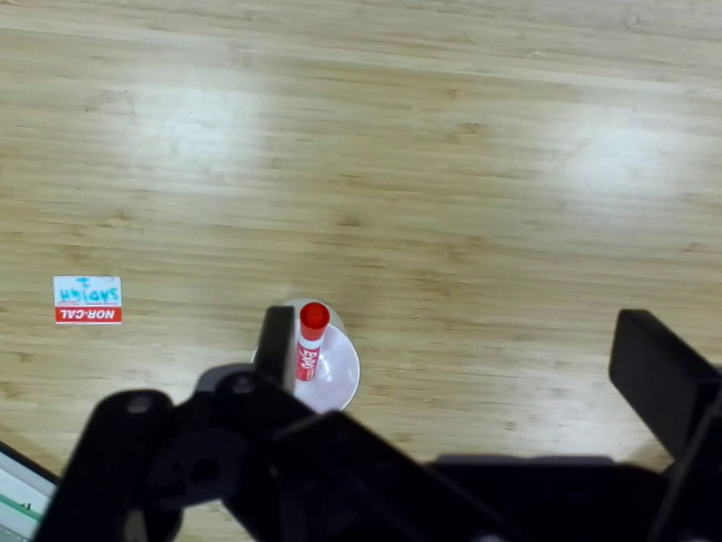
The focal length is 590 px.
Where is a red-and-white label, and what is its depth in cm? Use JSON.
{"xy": [87, 295], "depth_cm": 45.9}
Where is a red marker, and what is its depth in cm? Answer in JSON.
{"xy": [314, 316], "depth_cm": 35.0}
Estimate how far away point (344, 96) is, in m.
0.448
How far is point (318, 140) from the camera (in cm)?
45.3
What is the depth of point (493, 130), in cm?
45.9
